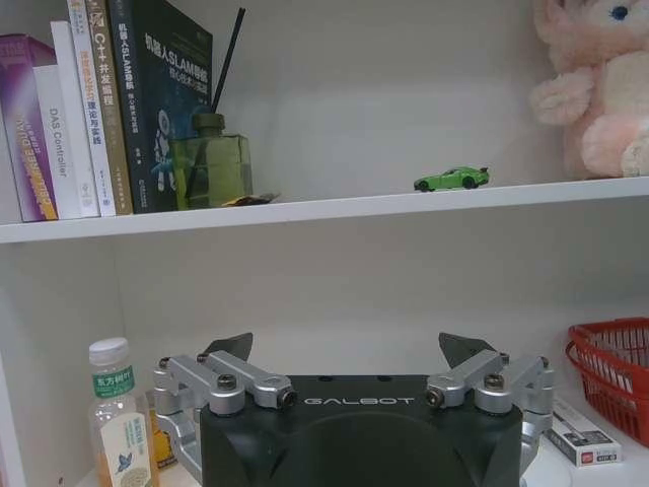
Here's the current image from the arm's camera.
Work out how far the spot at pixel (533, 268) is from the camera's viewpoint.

The depth is 637 mm.

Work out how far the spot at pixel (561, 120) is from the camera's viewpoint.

The depth is 490 mm.

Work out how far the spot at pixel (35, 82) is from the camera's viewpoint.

The depth is 435 mm.

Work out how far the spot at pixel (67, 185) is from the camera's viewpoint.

The depth is 449 mm.

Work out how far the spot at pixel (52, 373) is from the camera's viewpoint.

The depth is 490 mm.

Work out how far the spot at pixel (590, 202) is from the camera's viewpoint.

The depth is 625 mm.

